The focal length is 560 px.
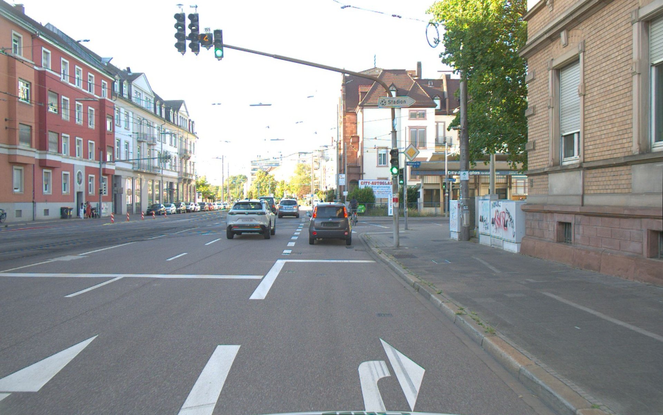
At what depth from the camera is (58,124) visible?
4980cm

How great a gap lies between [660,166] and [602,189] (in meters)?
2.01

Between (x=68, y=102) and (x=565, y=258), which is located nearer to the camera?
(x=565, y=258)

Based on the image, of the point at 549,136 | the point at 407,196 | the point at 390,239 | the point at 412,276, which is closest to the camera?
the point at 412,276

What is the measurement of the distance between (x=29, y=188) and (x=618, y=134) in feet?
154

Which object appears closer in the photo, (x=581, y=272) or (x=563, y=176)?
(x=581, y=272)

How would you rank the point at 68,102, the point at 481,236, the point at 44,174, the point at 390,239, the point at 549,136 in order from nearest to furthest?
the point at 549,136 < the point at 481,236 < the point at 390,239 < the point at 44,174 < the point at 68,102

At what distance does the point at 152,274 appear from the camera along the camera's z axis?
39.4 ft

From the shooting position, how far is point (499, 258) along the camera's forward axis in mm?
13751

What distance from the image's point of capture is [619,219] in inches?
405

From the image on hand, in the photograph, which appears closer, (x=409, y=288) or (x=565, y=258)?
(x=409, y=288)

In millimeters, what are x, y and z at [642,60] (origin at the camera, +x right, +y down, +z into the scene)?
(5262, -2353, 9611)

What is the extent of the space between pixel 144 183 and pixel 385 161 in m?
32.9

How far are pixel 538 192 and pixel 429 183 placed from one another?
50.8 m

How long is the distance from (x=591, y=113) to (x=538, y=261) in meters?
3.40

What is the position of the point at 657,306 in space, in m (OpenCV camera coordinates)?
(4.31, 1.30, 7.49)

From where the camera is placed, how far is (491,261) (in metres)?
13.4

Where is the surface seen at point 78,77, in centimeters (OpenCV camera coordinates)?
(-2588, -1212, 5589)

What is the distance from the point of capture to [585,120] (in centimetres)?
1165

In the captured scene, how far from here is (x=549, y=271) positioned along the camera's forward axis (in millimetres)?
11145

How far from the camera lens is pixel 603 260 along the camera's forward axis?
1070cm

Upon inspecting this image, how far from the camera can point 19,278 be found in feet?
36.8

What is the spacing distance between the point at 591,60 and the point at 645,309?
5.93 metres
